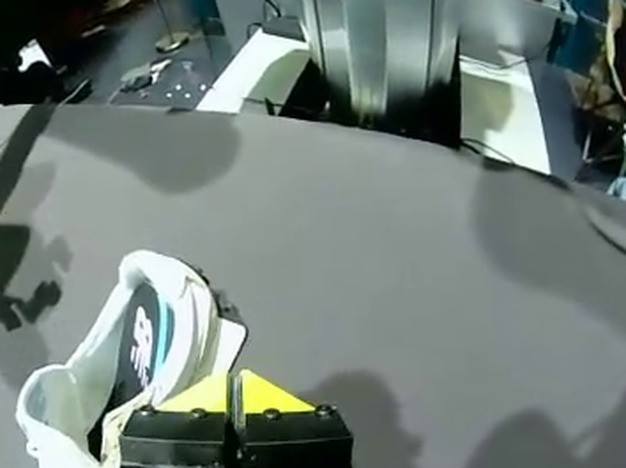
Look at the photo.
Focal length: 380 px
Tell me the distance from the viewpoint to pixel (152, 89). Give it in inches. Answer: 75.0 in
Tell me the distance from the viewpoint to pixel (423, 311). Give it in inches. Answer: 12.4 in
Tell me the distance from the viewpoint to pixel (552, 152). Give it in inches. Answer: 54.7 in
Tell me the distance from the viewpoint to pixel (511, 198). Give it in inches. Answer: 14.6 in
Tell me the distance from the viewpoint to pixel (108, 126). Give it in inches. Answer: 20.0 in
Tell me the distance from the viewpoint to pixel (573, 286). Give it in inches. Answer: 12.2 in
